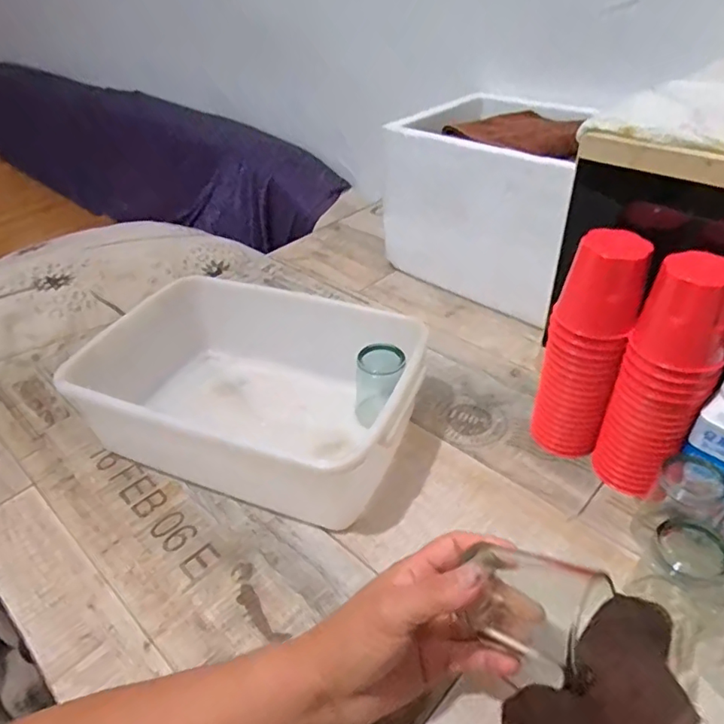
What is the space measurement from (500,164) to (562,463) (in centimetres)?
34.0

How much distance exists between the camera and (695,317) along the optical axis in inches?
14.87

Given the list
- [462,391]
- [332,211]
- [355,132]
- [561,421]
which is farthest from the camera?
[355,132]

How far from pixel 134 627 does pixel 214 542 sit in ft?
0.274

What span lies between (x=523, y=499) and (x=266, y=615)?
0.238 meters

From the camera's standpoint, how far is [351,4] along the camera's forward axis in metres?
1.025

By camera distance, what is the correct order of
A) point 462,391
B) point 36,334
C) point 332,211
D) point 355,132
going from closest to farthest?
point 462,391 → point 36,334 → point 332,211 → point 355,132

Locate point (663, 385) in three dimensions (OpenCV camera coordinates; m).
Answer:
(0.234, 0.018, 0.423)

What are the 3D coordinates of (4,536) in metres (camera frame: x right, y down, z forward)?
(-0.310, 0.152, 0.473)

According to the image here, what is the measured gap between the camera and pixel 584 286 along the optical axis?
41.9 centimetres

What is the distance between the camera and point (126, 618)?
16.26 inches

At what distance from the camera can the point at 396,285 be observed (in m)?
0.783

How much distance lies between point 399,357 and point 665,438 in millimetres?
237

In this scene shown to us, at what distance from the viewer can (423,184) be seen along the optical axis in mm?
705

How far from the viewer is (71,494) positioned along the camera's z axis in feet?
1.660

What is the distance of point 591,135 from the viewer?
417mm

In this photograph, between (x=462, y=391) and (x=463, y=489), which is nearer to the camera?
(x=463, y=489)

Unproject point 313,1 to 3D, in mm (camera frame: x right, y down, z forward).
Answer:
(-89, -665, 1006)

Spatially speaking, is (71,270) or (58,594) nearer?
(58,594)

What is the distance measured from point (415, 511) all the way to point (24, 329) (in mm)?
596

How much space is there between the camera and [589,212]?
45.3cm

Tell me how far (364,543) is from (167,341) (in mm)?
301

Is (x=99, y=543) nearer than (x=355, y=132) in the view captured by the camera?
Yes
